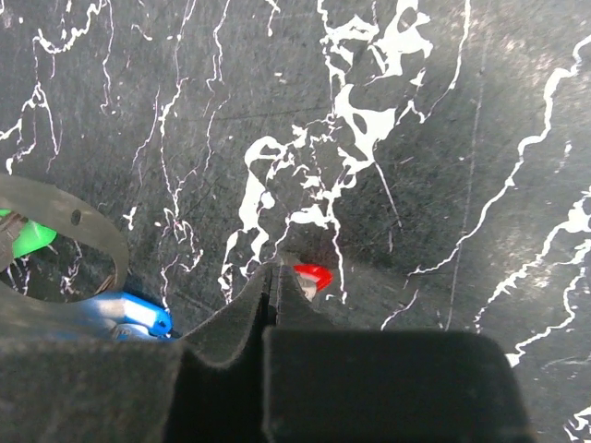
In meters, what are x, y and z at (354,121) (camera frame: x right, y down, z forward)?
(0.025, -0.043, 0.174)

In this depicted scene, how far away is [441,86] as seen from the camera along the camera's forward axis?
0.157 m

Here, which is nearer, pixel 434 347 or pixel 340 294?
pixel 434 347

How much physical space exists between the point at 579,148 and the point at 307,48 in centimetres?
11.3

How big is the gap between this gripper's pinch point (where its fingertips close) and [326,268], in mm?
57

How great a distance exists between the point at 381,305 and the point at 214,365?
0.164 m

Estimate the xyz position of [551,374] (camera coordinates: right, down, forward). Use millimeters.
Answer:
(114, 68, 176)

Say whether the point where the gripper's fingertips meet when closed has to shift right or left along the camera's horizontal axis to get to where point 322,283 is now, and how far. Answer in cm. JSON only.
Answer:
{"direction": "right", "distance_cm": 2.2}

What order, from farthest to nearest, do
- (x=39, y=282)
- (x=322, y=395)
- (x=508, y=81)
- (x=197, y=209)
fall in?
(x=39, y=282) > (x=197, y=209) > (x=508, y=81) > (x=322, y=395)

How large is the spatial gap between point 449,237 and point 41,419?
169mm

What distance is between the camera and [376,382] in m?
0.031

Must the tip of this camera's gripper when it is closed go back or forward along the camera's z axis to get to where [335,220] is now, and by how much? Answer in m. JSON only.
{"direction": "forward", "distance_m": 0.042}

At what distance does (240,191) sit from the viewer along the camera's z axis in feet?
0.672

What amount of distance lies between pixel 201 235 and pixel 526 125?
163 mm

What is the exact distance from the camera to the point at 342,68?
169 mm

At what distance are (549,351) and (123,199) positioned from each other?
23.3 cm

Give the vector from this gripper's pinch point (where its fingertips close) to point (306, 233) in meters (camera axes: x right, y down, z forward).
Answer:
(0.014, -0.013, 0.050)

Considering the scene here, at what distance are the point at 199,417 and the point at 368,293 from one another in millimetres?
161

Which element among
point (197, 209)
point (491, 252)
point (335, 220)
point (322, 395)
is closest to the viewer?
point (322, 395)

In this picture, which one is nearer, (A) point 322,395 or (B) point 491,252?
(A) point 322,395

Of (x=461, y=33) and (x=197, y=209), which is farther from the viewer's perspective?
(x=197, y=209)

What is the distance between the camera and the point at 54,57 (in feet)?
0.729

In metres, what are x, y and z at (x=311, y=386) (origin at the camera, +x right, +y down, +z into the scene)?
(0.001, 0.013, 0.031)

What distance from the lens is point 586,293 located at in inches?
6.33

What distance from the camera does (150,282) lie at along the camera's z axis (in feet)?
0.815

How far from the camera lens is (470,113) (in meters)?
0.157

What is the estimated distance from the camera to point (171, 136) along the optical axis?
0.210 metres
